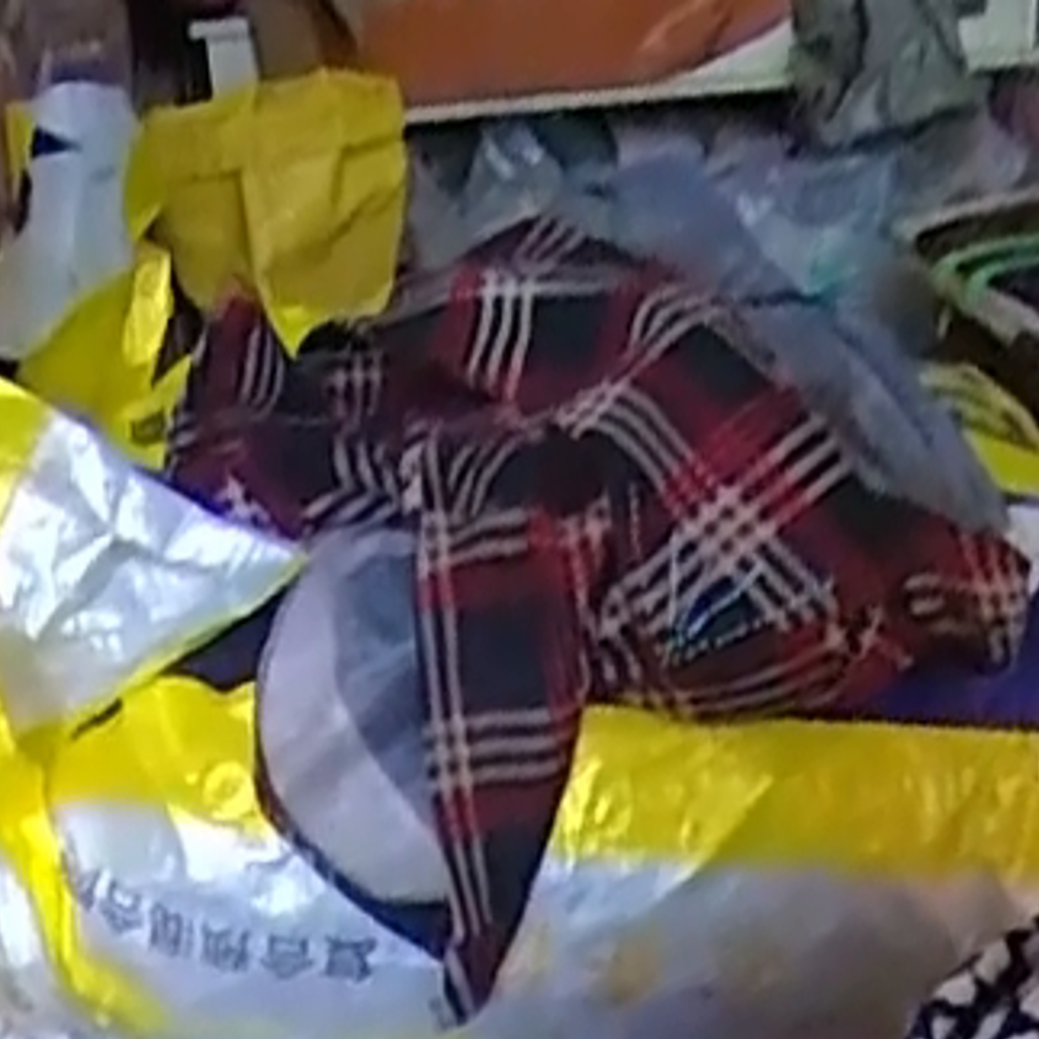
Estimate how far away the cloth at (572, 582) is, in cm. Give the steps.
Edges: (264, 809), (832, 430)
Real span: about 23.3 cm
Span in pixels = sqrt((832 - 264)^2 + (809 - 430)^2) = 683 px
Focal length: about 1860 px
Distance = focal length * real span / span in pixels = 1860 * 23.3 / 683 = 63.5 cm
